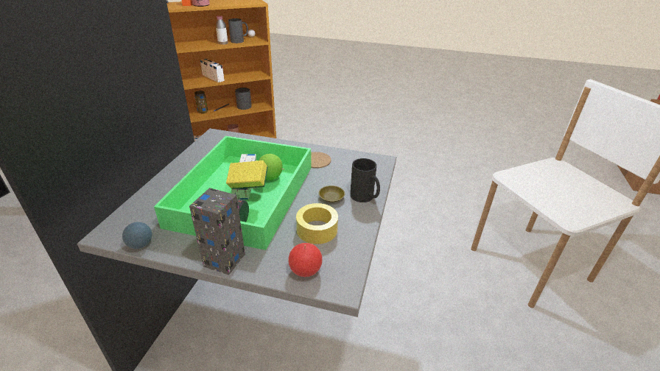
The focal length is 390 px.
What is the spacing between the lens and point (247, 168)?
1087 mm

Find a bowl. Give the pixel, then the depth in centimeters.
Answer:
[331, 193], 118.0 centimeters

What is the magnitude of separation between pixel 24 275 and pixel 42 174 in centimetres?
119.5

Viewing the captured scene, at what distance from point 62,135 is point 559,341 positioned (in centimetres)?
188.8

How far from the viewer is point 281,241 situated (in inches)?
39.82

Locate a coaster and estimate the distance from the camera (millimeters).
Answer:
[320, 160], 1338 millimeters

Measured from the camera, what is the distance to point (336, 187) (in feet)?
3.901

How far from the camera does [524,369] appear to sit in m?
1.491

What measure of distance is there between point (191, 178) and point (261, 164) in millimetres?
223

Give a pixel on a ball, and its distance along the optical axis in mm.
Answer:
[137, 235], 941 mm

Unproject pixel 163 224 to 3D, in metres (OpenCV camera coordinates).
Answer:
(-0.440, 0.104, 1.030)

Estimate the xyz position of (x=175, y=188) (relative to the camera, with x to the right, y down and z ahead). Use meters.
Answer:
(-0.422, 0.009, 1.068)

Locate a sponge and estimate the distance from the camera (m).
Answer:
(247, 174), 1.077 m

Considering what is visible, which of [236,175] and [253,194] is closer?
[236,175]

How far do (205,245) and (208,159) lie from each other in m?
0.405

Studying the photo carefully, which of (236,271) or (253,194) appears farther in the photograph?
(253,194)

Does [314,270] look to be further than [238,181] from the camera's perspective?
No

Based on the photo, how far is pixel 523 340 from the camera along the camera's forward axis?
159.4 centimetres

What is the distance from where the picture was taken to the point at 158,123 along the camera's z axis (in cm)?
135.6

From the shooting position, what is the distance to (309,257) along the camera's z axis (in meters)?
0.876

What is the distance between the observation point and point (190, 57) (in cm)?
224.6
